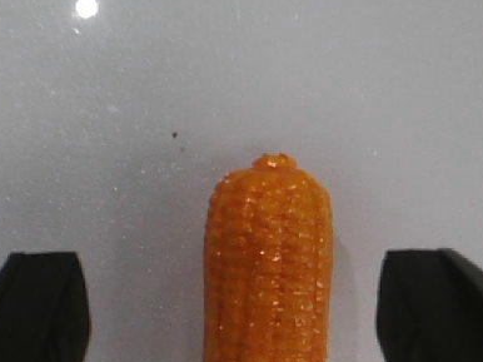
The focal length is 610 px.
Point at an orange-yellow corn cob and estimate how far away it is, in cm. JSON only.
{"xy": [269, 219], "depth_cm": 19.9}
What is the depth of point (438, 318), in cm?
9.1
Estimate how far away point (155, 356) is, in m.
0.231
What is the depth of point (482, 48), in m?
0.263
